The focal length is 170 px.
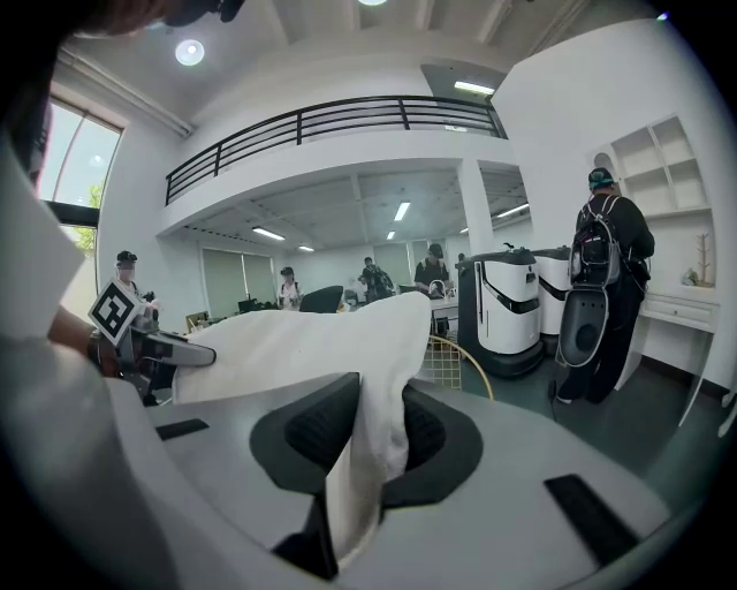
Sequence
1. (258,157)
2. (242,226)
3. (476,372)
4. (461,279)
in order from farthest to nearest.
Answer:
(242,226), (258,157), (461,279), (476,372)

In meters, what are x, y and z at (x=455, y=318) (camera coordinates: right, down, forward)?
(1.173, 0.378, 2.255)

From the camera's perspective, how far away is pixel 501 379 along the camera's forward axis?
1.177m

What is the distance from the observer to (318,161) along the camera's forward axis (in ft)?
5.851

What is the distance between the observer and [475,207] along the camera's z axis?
1825mm

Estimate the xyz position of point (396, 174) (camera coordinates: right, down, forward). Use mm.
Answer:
(432, -1929, 2554)

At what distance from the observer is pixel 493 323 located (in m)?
1.279

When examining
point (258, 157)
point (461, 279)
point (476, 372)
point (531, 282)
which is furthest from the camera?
point (258, 157)

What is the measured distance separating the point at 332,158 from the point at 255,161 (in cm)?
109.3

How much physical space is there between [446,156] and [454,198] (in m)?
2.258

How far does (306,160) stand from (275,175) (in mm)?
444

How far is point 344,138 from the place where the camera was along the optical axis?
1712 mm

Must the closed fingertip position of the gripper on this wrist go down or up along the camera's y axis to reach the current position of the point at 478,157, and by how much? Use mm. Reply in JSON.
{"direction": "up", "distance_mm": 1801}

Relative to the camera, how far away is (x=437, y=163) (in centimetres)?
186.3

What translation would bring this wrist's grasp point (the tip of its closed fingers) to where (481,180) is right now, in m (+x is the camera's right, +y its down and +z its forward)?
(1.426, -1.468, 1.674)

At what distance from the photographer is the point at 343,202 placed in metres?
3.408

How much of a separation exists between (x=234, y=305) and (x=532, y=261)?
6336 mm

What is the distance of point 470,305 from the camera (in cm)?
153.3

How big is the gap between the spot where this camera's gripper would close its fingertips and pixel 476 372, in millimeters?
1748

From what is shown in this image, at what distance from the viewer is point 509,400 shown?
3.052 ft

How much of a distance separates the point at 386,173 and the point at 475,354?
2.818 meters

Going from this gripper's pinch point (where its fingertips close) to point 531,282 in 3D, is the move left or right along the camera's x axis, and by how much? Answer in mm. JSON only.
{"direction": "right", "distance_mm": 1339}

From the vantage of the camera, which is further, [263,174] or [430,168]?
[430,168]

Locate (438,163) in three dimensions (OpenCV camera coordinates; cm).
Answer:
(87.0, -165.0, 186.6)

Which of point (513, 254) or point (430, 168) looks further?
point (430, 168)

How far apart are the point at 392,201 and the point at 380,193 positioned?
0.432 meters

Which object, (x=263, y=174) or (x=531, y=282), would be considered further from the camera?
(x=263, y=174)
